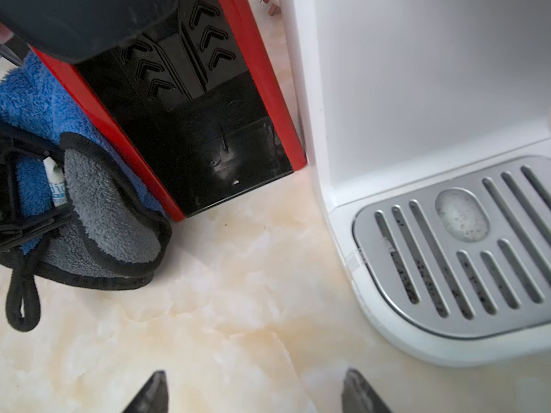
Input: How far does the spot at pixel (235, 33) lie from the point of view of this shot?
Output: Approx. 15.4 centimeters
Input: Tell me the distance between the camera and the spot at pixel (545, 154).
Output: Approx. 16.3 centimeters
Input: Pick the nearer of the red machine @ (205, 145) and the spot at pixel (415, 122).
Output: The spot at pixel (415, 122)
Input: which of the white machine @ (419, 97) and the spot at pixel (177, 256) does the camera see from farther away
Output: The spot at pixel (177, 256)
Input: How far from the camera would you say the cloth @ (111, 220) is?
Output: Approx. 15.7 centimeters
Input: Need depth of the spot at pixel (82, 337) from the camera.
Output: Approx. 20.0 centimeters
Input: how far is the red machine @ (205, 145) from the spot at pixel (545, 154) in real life
Output: Approx. 18.9 centimeters
